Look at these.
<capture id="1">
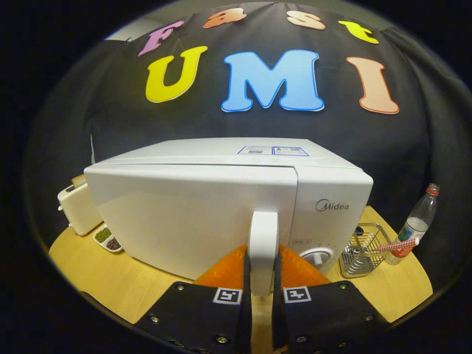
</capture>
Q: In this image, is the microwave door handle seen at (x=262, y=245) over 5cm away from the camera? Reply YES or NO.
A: YES
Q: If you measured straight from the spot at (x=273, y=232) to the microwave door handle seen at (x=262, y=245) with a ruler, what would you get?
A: approx. 1.4cm
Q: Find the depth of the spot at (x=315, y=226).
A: approx. 12.5cm
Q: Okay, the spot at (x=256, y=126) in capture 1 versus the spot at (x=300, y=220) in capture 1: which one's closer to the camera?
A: the spot at (x=300, y=220) in capture 1
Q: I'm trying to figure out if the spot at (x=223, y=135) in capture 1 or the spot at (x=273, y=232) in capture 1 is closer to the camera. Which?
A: the spot at (x=273, y=232) in capture 1
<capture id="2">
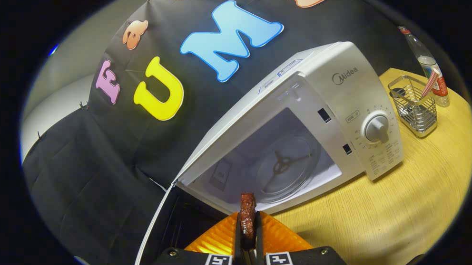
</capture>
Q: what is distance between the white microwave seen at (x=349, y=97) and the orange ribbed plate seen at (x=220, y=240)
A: approx. 18.0cm
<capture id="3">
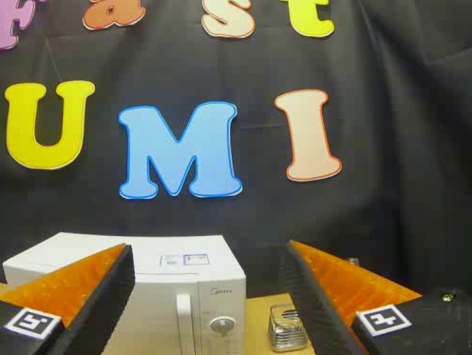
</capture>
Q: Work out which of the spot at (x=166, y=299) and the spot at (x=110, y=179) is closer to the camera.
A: the spot at (x=166, y=299)
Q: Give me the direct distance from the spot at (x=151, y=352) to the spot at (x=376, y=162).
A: approx. 79.0cm
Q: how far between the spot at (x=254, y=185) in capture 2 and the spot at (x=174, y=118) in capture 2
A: approx. 52.4cm
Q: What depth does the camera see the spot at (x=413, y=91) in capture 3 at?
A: approx. 78.2cm
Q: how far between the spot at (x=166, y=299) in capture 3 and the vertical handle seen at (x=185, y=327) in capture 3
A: approx. 6.5cm
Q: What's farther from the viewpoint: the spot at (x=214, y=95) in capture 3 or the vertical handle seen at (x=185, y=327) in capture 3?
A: the spot at (x=214, y=95) in capture 3
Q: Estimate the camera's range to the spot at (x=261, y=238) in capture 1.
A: approx. 11.2cm
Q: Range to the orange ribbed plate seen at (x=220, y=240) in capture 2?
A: approx. 7.7cm
